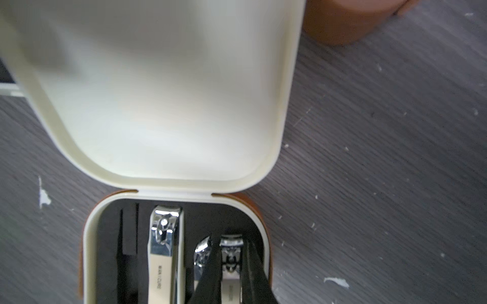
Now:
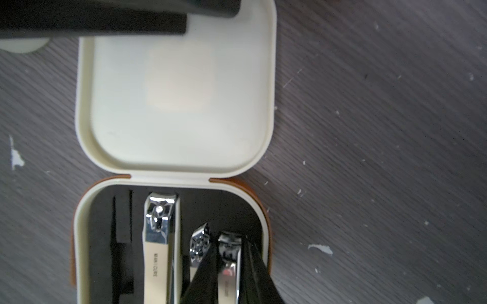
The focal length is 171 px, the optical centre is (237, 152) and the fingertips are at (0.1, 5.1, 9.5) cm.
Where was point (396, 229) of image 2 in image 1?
[412, 261]
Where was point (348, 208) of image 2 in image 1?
[362, 240]
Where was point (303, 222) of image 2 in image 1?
[318, 256]
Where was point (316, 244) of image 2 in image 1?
[332, 277]
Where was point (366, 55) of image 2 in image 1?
[371, 94]
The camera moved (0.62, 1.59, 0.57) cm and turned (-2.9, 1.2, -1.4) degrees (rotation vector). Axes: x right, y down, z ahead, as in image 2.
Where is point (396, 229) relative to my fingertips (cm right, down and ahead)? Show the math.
Match in image 1: (412, 261)
Lens distortion: small
With the camera's turn undone = (412, 261) rotated by (2.9, -1.2, 1.4) degrees = (397, 251)
Shift in y = 251 - 229 = 22 px
Pixels from centre = 251 - 152 = 99 px
Depth = (focal length * move down - pixels from centre * move ahead) / shift = (171 * 1.59 - 99 * 0.57) / 22 = (271.89 - 56.43) / 22 = 215.46 / 22 = 9.8 cm
Right of the camera ~ 9.2 cm
Down from the camera ~ 4.1 cm
From the fingertips = (right, down, depth) - fingertips = (9.2, 4.1, 9.8) - (0.1, 5.1, 9.5) = (9.1, -1.0, 0.3) cm
Would closing now pinch that exact spot? no
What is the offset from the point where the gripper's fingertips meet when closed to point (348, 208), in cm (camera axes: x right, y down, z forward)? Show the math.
Match in image 1: (362, 240)
Lens distortion: small
With the camera's turn undone = (362, 240) rotated by (2.9, -1.2, 1.4) degrees = (352, 231)
Shift in y = 231 - 208 = 23 px
Pixels from centre = 231 - 152 = 79 px
Depth = (focal length * move down - pixels from centre * move ahead) / shift = (171 * 1.59 - 79 * 0.57) / 23 = (271.89 - 45.03) / 23 = 226.86 / 23 = 9.9 cm
Right of the camera ~ 6.4 cm
Down from the camera ~ 3.0 cm
From the fingertips = (right, down, depth) - fingertips = (6.4, 3.0, 9.9) - (0.1, 5.1, 9.5) = (6.3, -2.1, 0.4) cm
Would closing now pinch that exact spot? no
